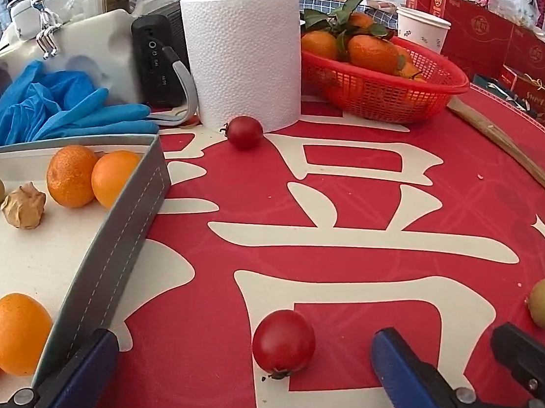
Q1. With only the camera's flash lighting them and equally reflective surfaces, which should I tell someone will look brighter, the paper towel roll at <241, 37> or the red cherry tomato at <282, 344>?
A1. the red cherry tomato

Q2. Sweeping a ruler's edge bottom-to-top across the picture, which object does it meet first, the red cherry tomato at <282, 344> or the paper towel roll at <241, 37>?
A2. the red cherry tomato

